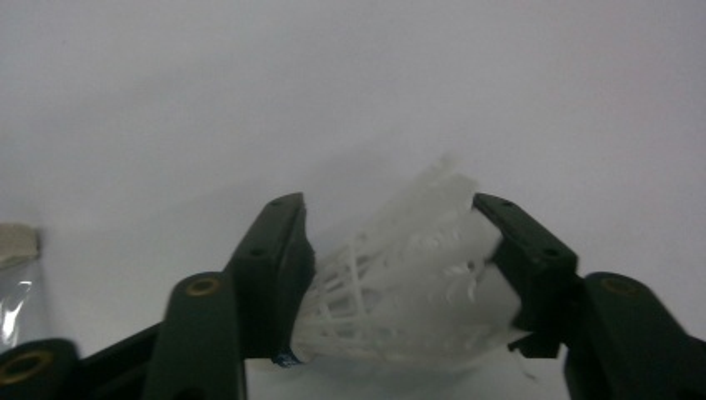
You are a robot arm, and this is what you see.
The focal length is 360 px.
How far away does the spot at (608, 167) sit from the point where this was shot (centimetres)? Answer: 15.0 centimetres
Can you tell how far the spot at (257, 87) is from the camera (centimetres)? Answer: 14.7 centimetres
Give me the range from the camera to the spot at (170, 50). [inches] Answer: 5.9 inches
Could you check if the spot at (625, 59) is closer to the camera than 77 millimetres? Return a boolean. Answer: False
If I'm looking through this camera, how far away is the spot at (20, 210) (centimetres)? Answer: 12.4 centimetres
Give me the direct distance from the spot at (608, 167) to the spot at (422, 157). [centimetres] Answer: 8.0 centimetres
